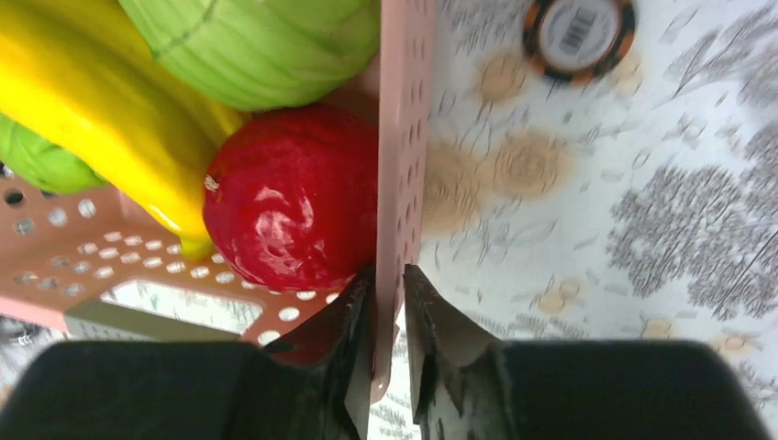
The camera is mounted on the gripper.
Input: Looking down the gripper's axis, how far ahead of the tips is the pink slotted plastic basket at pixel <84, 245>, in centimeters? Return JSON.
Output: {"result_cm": 4.8}
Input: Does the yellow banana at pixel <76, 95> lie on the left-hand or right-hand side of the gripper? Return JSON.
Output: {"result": "left"}
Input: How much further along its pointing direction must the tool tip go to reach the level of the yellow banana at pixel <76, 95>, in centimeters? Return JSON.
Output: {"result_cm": 3.5}
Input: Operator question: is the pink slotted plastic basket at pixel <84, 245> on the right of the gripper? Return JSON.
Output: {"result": false}
